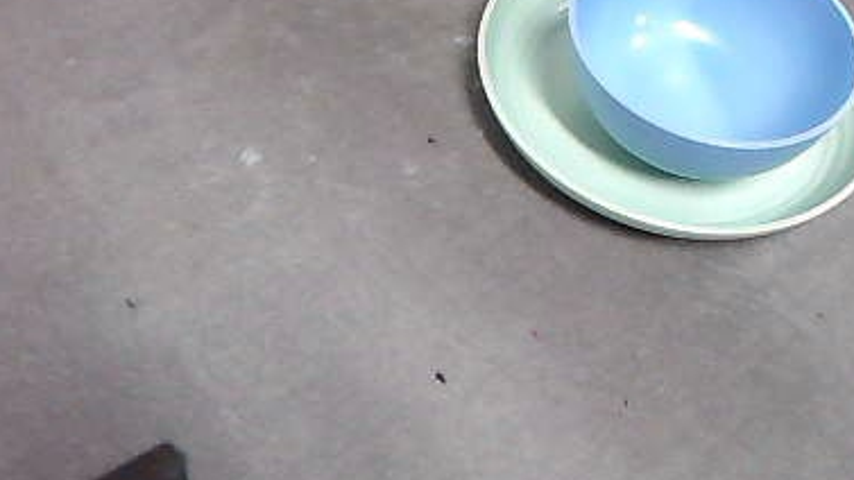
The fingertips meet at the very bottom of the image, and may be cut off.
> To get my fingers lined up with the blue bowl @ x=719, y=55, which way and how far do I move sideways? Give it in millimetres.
right by 72
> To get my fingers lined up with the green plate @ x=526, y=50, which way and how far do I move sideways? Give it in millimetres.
left by 23
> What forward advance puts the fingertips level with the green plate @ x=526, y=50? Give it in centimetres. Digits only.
39.4
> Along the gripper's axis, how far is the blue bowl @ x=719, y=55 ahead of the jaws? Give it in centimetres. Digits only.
40.4
